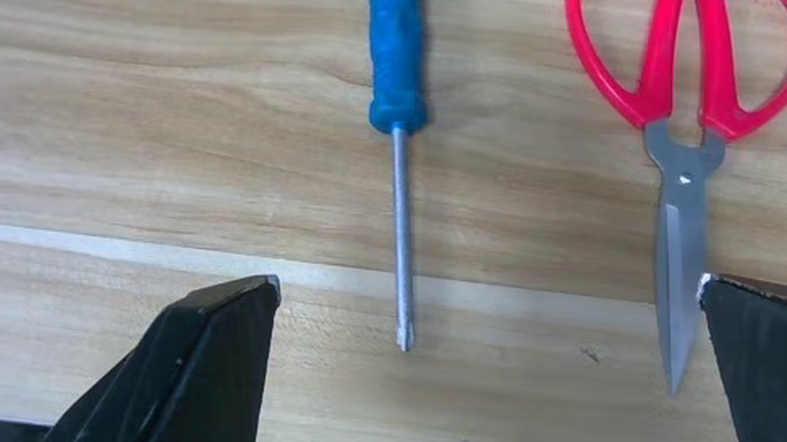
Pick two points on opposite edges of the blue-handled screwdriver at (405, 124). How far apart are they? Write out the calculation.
Real size ~ 1.5 cm
Edge pixels: (373, 124), (425, 124)
Size in pixels = 425 - 373 = 52 px
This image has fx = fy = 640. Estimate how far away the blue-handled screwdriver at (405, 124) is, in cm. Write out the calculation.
Depth = focal length * real size / size in pixels = 640 * 1.5 / 52 = 18.5 cm
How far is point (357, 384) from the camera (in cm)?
17.6
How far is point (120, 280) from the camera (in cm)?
18.0
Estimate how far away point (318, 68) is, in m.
0.199
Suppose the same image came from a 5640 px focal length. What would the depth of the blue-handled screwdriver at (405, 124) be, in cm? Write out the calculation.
Depth = focal length * real size / size in pixels = 5640 * 1.5 / 52 = 162.7 cm
